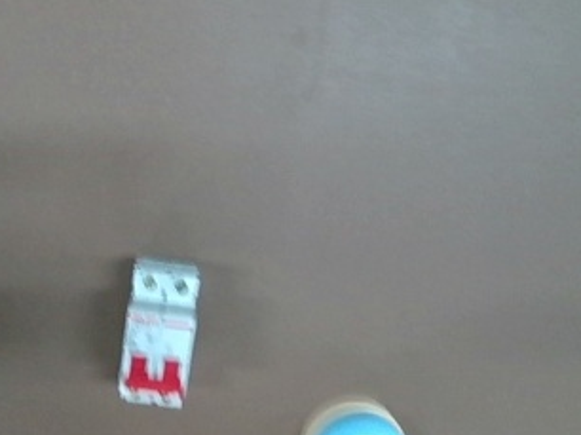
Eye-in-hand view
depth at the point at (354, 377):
47 cm
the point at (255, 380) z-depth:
46 cm
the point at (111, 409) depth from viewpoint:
45 cm
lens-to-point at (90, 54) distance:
42 cm
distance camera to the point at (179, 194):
44 cm
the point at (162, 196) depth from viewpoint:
43 cm
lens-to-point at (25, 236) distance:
43 cm
